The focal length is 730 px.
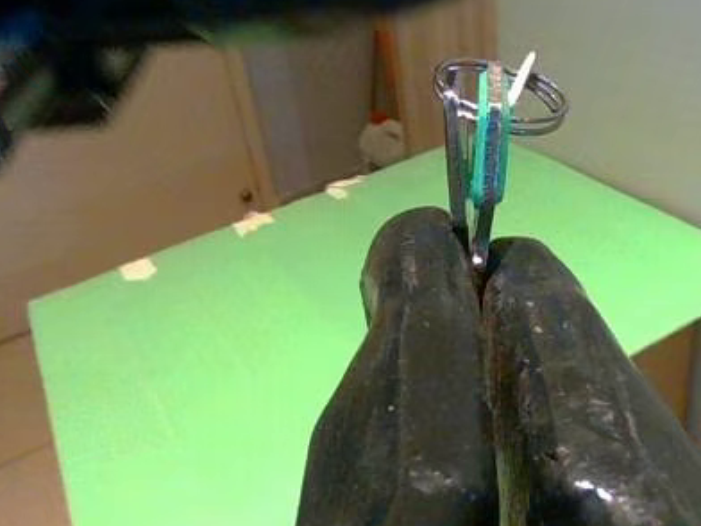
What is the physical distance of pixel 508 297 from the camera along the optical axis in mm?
78

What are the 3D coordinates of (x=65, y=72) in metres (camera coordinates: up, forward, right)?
(0.034, 0.132, -0.051)

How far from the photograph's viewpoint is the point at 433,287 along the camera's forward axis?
7.6cm

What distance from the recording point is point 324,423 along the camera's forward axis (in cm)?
6.8

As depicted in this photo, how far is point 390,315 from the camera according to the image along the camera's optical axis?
73 mm

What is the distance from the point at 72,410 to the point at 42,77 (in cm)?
53.1

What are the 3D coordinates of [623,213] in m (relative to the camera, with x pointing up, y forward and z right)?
(0.052, 0.738, 0.288)

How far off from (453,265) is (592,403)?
25mm

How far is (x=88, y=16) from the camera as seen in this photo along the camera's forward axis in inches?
4.87

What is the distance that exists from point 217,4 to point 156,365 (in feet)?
1.848

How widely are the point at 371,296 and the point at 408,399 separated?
0.072 ft

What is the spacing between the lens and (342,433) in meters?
0.064

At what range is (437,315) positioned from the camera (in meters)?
0.071

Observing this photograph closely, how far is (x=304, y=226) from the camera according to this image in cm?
83.0

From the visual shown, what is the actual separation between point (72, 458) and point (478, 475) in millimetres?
558

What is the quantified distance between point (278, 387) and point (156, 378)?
110 millimetres

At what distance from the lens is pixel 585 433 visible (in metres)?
0.059

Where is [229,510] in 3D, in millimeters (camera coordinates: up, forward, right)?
(-165, 500, -80)
